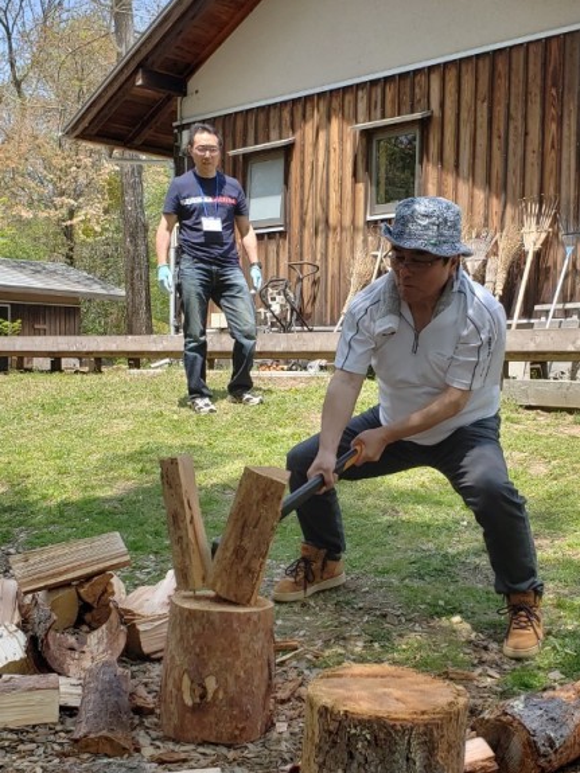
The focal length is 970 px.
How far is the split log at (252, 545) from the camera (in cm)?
282.8
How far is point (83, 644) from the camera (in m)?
3.377
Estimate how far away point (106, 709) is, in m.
2.789
